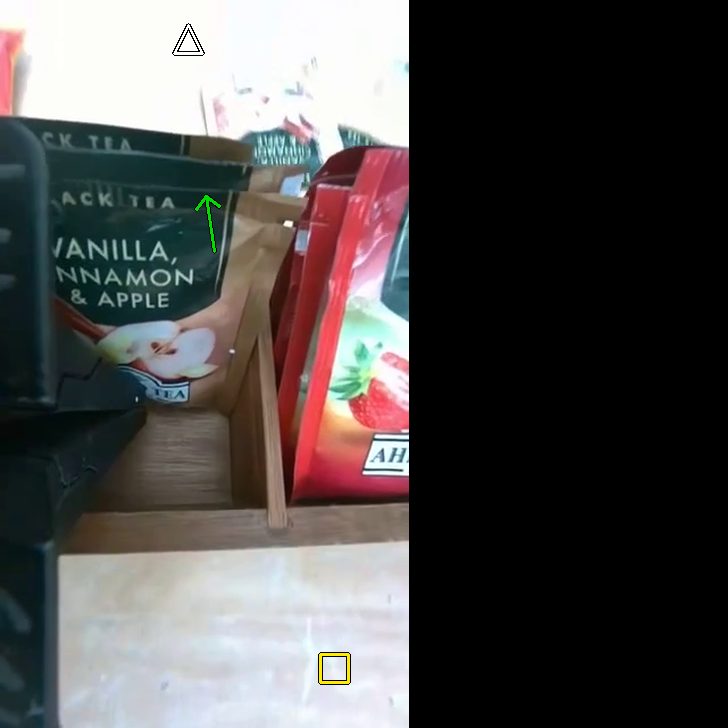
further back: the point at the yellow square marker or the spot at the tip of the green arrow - the point at the yellow square marker
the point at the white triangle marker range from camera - 197 millimetres
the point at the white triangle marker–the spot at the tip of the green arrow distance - 187 millimetres
